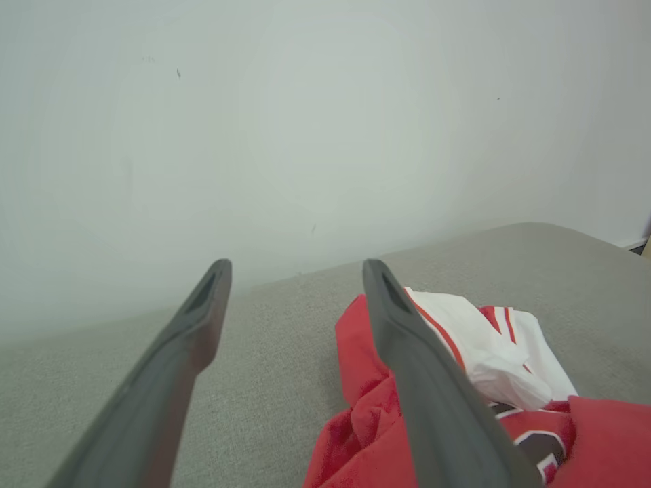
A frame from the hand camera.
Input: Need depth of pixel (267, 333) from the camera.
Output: 30.8 cm
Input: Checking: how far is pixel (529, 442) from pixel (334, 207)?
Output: 42.9 cm
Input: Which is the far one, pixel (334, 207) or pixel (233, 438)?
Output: pixel (334, 207)
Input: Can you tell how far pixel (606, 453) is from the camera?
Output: 15.3 cm
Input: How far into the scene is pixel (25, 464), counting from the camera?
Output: 18.6 cm
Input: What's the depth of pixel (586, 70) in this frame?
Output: 70.4 cm
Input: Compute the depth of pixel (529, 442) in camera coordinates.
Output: 17.0 cm
